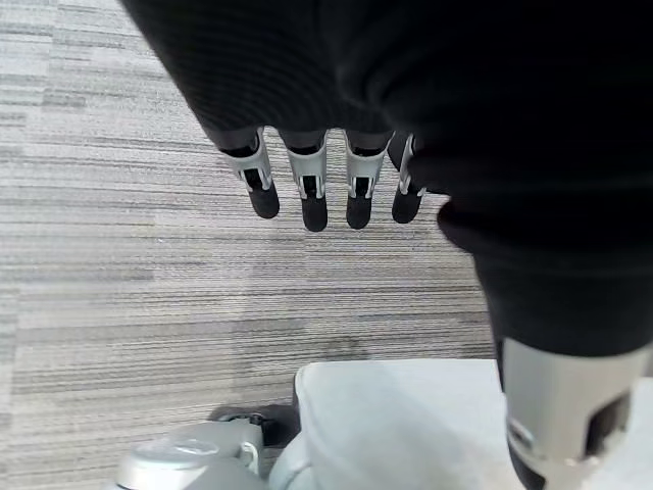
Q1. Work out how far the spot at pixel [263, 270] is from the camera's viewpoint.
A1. ~59.2 cm

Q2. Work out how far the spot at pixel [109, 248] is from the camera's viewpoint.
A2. ~55.4 cm

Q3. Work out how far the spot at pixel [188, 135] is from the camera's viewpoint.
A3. ~60.5 cm

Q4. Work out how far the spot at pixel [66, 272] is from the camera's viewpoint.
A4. ~53.9 cm

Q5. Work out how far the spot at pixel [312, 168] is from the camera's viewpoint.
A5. ~16.0 cm

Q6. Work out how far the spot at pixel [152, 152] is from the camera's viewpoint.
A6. ~58.8 cm

